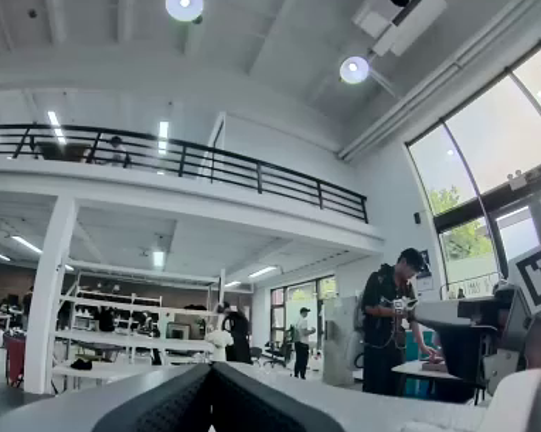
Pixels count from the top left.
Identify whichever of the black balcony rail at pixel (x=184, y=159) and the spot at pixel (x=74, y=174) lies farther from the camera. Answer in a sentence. The more distant is the black balcony rail at pixel (x=184, y=159).
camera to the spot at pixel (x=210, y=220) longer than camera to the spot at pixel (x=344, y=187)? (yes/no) No
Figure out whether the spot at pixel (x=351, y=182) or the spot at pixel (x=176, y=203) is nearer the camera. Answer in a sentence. The spot at pixel (x=176, y=203) is nearer.
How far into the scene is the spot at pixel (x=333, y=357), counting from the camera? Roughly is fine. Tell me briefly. Approximately 390 cm.
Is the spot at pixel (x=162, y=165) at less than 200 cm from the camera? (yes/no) No
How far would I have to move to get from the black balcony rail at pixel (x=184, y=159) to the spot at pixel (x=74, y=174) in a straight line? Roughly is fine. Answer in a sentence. I'd say 163 cm.
